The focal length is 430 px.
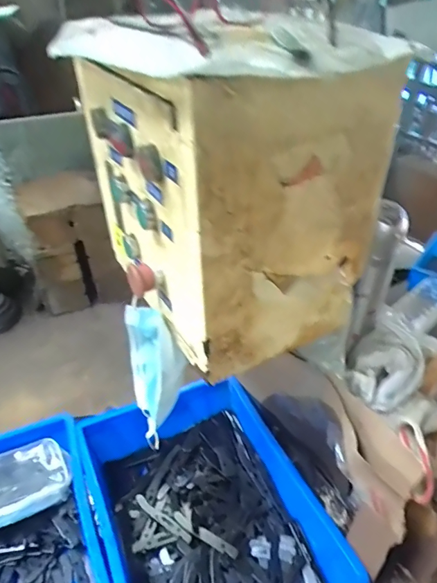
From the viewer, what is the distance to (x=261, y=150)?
0.324 m

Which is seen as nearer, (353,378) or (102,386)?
(353,378)

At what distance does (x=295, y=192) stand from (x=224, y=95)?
0.104m

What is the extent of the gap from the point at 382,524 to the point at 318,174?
0.420 m

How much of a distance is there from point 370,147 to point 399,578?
56.8 cm

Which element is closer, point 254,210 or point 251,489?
point 254,210

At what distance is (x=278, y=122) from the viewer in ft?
1.055

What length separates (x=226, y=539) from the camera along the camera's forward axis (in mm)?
636

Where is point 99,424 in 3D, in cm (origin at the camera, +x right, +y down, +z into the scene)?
(-21.2, 23.7, 75.6)

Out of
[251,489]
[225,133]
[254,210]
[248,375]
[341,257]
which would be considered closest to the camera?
[225,133]

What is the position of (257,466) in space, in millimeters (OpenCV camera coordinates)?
(68, 307, 734)

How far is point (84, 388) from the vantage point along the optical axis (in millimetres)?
1725

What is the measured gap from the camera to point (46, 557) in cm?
65.7

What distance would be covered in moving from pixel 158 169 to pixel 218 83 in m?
0.098

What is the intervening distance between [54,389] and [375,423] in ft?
5.020

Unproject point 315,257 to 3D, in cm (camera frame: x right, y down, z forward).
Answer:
(9.5, -3.3, 41.9)

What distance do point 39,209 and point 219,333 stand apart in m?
2.299

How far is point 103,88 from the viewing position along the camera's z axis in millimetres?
452

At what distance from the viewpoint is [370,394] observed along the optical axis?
51.7 centimetres

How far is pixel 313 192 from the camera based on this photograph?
0.373 meters

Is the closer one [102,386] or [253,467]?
[253,467]

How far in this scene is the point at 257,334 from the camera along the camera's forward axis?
17.15 inches

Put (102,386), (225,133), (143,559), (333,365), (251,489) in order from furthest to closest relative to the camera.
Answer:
(102,386)
(251,489)
(143,559)
(333,365)
(225,133)
